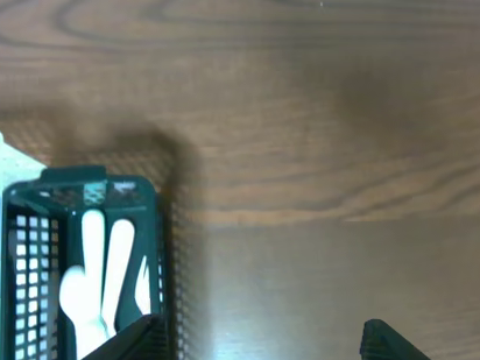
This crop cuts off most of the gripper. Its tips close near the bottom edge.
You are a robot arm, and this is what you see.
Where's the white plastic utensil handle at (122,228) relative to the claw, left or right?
Left
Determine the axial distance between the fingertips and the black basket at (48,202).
237 mm
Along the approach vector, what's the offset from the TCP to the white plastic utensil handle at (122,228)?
259 mm
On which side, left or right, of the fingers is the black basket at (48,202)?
Left
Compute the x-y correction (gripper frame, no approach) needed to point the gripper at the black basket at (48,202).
193 mm to the left, 65 mm down
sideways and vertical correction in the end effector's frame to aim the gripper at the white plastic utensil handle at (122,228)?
138 mm to the left, 103 mm down
